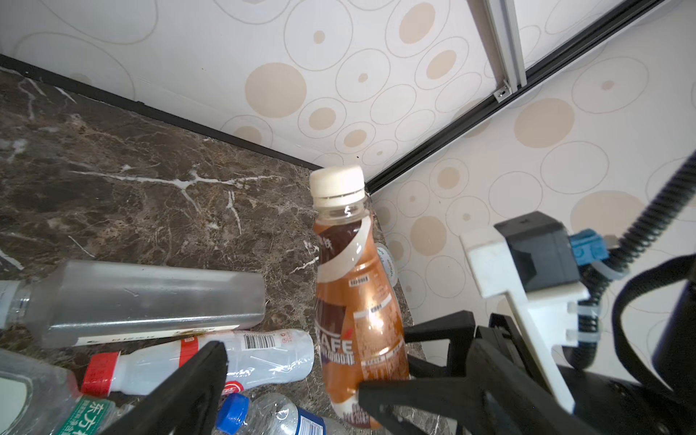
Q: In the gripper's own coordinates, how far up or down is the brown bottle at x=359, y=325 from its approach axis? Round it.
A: Down 1 inch.
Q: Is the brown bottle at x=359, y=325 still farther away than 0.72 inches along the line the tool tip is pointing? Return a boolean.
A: True
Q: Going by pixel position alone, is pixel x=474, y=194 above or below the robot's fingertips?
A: Pixel x=474, y=194 appears above the robot's fingertips in the shot.
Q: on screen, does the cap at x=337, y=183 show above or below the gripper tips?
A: In the frame, the cap at x=337, y=183 is above the gripper tips.
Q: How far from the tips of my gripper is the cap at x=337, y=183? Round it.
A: 3 inches.
